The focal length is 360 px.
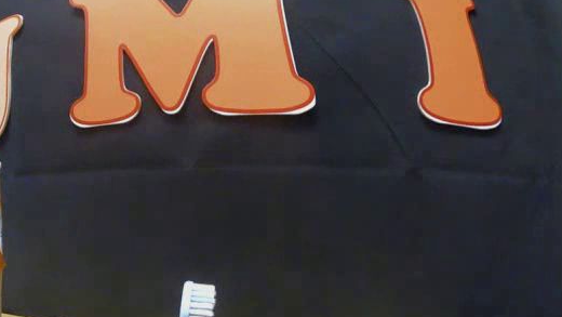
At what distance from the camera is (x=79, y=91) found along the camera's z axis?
0.463m

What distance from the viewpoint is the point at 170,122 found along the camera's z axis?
46.0cm

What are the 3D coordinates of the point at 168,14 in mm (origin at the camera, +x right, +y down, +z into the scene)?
(-140, -248, 454)

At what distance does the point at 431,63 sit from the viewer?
0.457m

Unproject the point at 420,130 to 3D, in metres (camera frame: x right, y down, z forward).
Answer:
(0.199, -0.054, 0.460)

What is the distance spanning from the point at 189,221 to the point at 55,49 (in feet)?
1.289

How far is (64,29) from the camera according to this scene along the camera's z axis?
46.3 centimetres

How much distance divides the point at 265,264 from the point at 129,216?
215 mm

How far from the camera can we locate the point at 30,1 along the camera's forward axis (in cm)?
47.0

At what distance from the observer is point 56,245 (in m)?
0.464

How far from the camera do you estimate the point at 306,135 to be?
0.459 metres

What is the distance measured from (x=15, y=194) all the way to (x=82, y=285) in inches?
8.71

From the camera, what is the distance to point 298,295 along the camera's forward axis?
0.468m

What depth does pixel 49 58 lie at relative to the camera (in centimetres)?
46.4

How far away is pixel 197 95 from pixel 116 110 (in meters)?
0.122

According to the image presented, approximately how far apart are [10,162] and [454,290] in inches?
30.69

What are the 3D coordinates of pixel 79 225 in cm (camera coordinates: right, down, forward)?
(-31.1, 11.1, 46.4)

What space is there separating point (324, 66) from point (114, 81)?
0.971 feet
